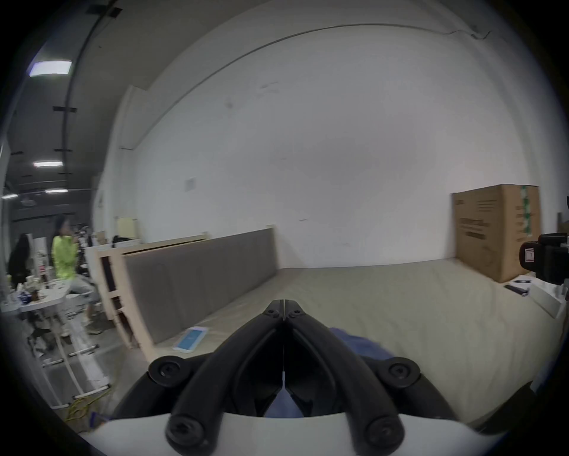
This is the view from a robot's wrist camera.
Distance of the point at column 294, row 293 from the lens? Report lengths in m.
0.882 m
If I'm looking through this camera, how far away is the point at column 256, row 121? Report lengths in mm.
1435 mm
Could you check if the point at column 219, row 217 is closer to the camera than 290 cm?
yes
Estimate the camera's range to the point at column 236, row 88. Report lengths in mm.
1503 mm
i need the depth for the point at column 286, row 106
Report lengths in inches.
51.4 in
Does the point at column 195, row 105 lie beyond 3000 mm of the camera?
no
